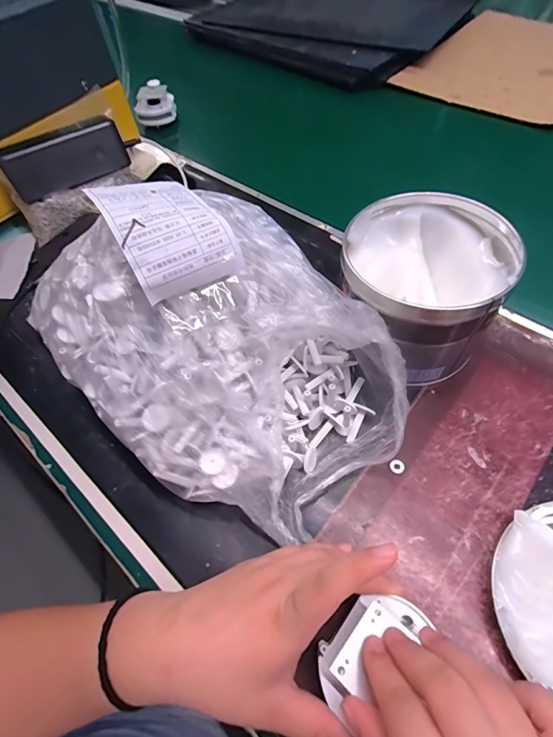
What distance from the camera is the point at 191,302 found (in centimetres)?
26.3

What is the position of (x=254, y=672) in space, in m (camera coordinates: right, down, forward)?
(-0.011, 0.153, 0.186)

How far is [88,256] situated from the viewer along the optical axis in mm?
275

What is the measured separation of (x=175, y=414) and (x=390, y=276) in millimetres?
204

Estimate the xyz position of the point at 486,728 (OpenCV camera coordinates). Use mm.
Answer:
(80, 138, 142)

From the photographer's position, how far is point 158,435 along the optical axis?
0.878 ft

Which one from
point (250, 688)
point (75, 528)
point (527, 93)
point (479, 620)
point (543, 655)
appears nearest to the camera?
point (250, 688)

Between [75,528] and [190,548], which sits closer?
[190,548]

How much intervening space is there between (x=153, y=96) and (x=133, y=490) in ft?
1.972

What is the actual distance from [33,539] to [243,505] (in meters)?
1.430

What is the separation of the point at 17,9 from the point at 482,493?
24.69 inches

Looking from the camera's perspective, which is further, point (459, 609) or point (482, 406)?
point (482, 406)

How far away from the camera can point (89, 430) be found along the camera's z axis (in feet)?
1.068

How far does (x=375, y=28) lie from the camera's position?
0.690 meters

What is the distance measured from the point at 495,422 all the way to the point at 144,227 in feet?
0.999

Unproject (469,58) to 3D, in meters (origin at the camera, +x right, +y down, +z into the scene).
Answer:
(0.352, -0.566, 0.679)

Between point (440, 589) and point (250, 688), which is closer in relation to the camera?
point (250, 688)

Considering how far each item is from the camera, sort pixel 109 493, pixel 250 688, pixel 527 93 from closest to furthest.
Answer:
pixel 250 688
pixel 109 493
pixel 527 93

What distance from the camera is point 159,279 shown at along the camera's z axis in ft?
0.807

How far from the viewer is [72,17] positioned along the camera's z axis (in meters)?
0.444

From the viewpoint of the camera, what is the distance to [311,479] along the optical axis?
281 mm

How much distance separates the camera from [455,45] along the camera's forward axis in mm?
712

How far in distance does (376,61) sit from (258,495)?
72.9cm
